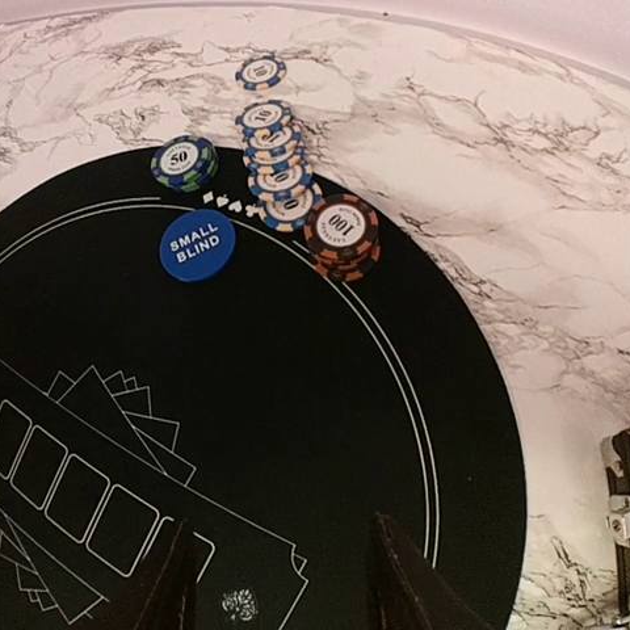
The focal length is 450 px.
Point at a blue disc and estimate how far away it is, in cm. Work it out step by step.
Position in the image: (198, 243)
Edges: (169, 273), (226, 217)
Apparent size = √((226 − 169)² + (273 − 217)²) = 80 px
Real size ≈ 4.8 cm
Distance = focal length × real size ÷ apparent size = 450 × 4.8 ÷ 80 = 27.0 cm
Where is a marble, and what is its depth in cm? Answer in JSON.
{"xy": [547, 184], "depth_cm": 24.3}
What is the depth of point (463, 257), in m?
0.239
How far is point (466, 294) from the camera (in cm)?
23.2
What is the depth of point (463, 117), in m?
0.271
